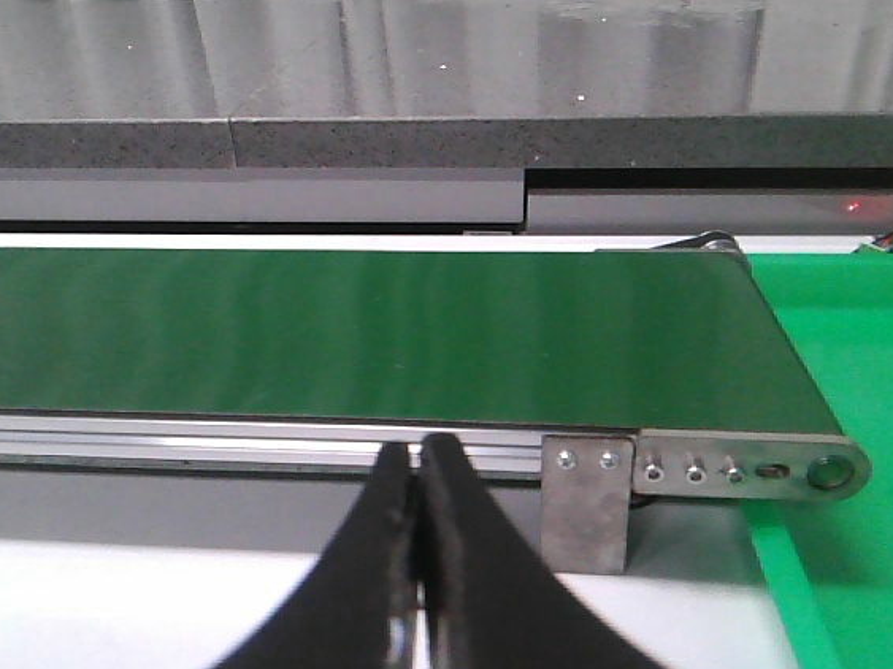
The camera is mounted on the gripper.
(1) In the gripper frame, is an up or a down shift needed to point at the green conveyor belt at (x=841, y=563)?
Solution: down
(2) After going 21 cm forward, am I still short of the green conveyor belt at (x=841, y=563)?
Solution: no
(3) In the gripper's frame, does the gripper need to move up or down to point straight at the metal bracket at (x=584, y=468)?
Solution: down
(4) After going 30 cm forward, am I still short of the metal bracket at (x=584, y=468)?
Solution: no
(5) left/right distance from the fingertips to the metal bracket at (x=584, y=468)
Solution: right by 2.4 in
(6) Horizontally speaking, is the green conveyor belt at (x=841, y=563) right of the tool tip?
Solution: yes
